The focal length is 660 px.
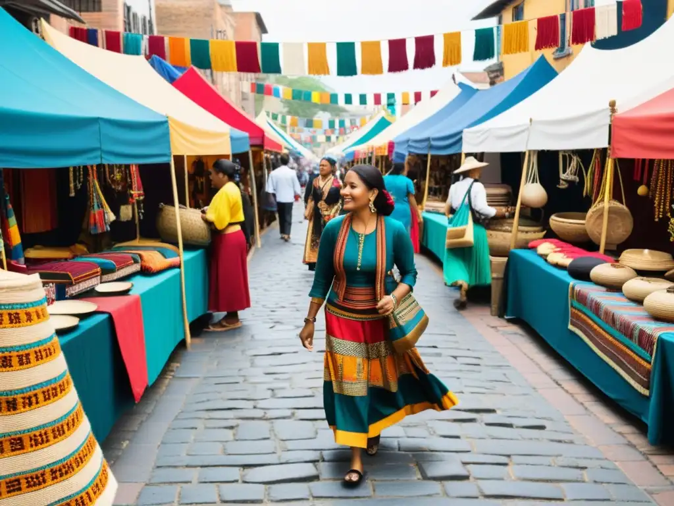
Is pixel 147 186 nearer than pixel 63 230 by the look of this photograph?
No

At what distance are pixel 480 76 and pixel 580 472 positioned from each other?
103ft

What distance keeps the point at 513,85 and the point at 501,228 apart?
4.26 meters

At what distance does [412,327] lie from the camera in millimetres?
3607

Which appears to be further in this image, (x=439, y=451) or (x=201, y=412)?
(x=201, y=412)

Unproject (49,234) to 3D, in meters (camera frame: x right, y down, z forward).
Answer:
(-2.99, -0.20, 6.90)

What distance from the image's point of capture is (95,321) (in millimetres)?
3938

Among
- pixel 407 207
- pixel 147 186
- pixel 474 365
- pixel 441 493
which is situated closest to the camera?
pixel 441 493

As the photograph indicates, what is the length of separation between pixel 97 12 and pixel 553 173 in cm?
1153

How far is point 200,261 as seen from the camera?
22.8 feet

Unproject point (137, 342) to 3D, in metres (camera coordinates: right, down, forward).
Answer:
(-1.38, 0.62, 4.59)

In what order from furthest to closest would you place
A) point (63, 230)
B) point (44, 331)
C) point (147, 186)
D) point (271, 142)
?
point (271, 142) > point (147, 186) > point (63, 230) > point (44, 331)

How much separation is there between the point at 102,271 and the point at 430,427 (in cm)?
274

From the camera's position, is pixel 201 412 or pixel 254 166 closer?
pixel 201 412

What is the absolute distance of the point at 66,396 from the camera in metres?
2.14

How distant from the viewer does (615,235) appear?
6555mm

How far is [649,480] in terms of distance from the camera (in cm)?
366

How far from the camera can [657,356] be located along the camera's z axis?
3.98 meters

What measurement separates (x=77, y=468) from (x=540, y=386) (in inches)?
160

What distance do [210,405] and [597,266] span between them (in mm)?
3354

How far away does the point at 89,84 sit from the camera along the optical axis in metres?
5.70

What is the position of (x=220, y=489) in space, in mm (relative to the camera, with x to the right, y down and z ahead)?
(-627, 1265, 3557)

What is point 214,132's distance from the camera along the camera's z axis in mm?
7969
